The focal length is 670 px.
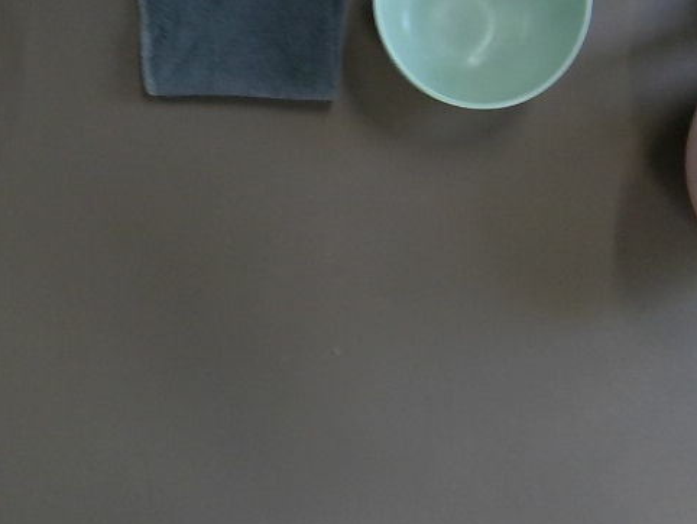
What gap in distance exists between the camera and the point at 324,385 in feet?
1.51

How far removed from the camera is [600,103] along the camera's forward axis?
0.47 m

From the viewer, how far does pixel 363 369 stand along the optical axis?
464mm

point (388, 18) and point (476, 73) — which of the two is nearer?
point (388, 18)

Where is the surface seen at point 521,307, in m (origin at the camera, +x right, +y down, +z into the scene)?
(0.122, 0.032, 0.475)

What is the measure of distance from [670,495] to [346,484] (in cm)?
24.2

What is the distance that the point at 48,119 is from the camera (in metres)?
0.42

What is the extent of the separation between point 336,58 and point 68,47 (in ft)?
0.56

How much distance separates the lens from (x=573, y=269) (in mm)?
478

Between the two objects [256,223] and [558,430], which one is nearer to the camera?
[256,223]

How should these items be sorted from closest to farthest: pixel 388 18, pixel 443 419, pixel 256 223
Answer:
pixel 388 18, pixel 256 223, pixel 443 419

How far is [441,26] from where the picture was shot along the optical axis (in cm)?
44.0

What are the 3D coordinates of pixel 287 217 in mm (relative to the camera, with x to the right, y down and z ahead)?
(-41, -30, 447)

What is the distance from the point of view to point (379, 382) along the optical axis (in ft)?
1.53

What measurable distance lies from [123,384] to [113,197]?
12.3cm

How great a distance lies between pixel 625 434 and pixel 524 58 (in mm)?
280

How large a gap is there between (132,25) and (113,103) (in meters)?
0.05

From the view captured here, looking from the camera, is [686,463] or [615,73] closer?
[615,73]

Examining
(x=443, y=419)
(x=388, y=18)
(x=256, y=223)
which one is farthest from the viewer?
(x=443, y=419)

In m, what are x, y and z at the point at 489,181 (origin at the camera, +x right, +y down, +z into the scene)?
(0.098, -0.056, 0.464)

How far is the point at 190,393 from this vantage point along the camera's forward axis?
44.9 centimetres

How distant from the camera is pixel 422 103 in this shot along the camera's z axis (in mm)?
452

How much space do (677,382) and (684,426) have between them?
33mm
